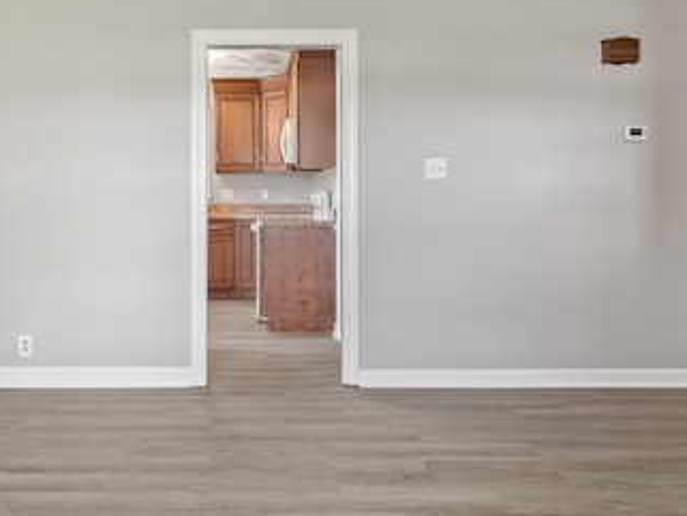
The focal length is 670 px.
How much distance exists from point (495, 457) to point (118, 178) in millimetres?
2471

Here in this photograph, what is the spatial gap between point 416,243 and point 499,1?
1513 mm

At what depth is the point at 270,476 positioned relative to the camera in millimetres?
2777

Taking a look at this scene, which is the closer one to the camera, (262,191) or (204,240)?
(204,240)

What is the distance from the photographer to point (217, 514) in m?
2.44

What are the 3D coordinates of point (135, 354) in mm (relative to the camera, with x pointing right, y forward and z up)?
(-1230, 3918, -561)

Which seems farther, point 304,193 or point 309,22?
point 304,193

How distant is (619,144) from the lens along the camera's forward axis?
411cm

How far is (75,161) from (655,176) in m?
3.40

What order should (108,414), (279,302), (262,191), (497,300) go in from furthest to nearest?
1. (262,191)
2. (279,302)
3. (497,300)
4. (108,414)

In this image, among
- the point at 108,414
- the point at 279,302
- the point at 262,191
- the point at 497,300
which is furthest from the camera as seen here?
the point at 262,191

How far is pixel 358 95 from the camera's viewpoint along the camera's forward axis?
3.92 m

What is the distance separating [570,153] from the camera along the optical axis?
161 inches

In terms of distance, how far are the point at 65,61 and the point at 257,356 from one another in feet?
7.74

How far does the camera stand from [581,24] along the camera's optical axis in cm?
403

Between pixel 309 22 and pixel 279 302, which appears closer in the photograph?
pixel 309 22

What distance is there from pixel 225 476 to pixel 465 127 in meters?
2.39

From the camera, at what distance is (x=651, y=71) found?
13.4 feet

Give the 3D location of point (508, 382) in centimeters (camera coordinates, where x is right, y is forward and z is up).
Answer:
(93, 414, -70)

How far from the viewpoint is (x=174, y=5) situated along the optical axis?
12.3 ft

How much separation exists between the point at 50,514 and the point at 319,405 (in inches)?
63.9

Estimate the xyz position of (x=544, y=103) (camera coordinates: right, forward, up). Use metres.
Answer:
(1.17, 4.05, 0.92)

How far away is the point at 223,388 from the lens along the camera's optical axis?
3.98 meters
